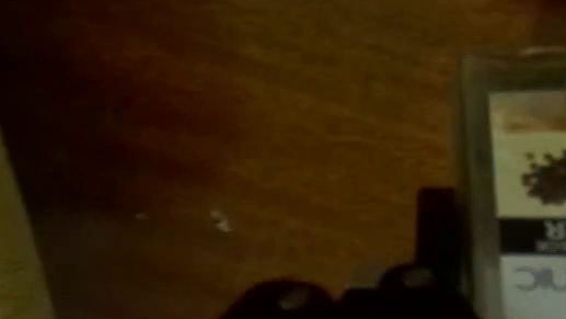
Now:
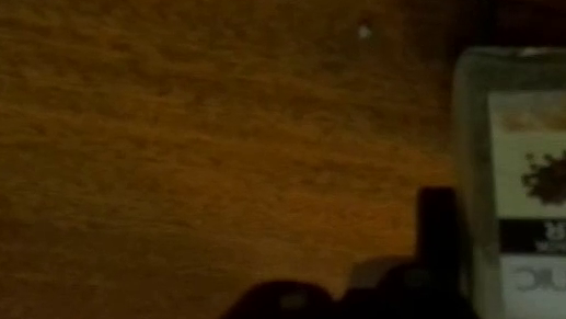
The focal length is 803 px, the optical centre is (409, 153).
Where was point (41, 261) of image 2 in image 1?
[337, 247]
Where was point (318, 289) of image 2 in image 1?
on the gripper
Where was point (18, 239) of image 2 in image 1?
[326, 225]
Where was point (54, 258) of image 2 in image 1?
[347, 246]
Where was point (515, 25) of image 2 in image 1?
out of view
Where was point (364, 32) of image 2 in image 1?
out of view
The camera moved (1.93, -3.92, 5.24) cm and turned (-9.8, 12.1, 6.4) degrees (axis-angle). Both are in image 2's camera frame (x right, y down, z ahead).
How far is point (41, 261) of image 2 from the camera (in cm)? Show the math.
Same point in image 1: (337, 247)
Lens distortion: small
Without the rotation = (337, 247) rotated by (9.8, -12.1, -6.4) degrees = (165, 127)
Disparity in y = 127 − 261 = -134 px
Pixels from centre = 127 − 153 = -26 px
Depth = (focal length × move down − pixels from centre × move ahead) / disparity = (803 × (-3.92) − (-26) × 5.24) / (-134) = (-3147.76 − (-136.24)) / (-134) = -3011.52 / (-134) = 22.5 cm
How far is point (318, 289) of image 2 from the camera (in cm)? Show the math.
Same point in image 1: it moves with the camera, so can't triangulate
Depth by eye ≈ 12.1 cm
